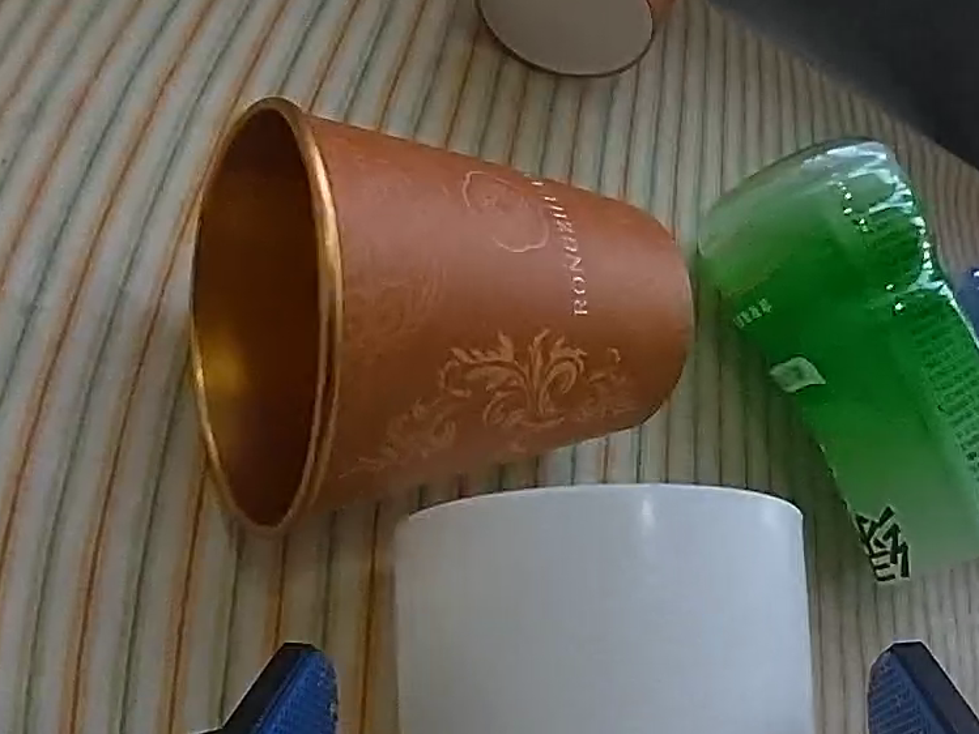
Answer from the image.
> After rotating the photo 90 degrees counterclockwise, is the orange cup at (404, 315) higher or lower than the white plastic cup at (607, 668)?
Lower.
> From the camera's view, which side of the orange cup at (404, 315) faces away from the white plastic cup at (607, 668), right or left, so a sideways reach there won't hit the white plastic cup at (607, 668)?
Left.
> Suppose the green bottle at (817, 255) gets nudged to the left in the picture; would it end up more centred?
Yes.
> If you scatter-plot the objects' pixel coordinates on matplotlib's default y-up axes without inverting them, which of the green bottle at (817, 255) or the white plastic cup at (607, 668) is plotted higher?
The white plastic cup.
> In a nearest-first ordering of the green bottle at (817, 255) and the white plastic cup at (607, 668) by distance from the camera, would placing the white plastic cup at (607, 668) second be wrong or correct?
Wrong.
